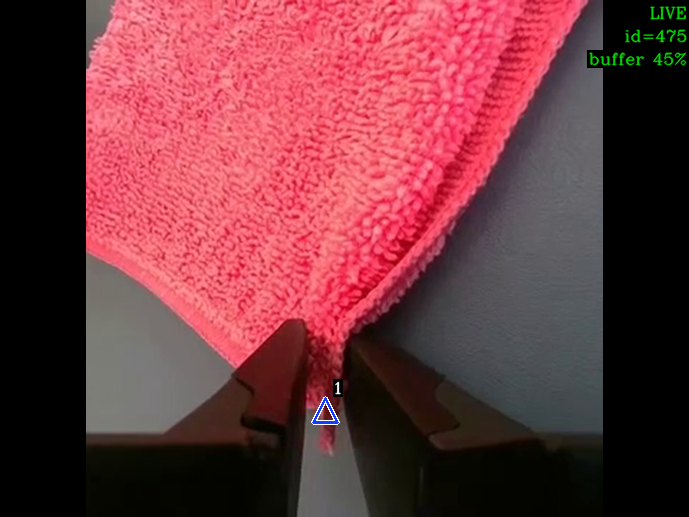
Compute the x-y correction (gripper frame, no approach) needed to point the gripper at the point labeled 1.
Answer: right: 0.0 inches, then down: 0.5 inches
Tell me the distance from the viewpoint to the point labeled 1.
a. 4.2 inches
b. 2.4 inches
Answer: a
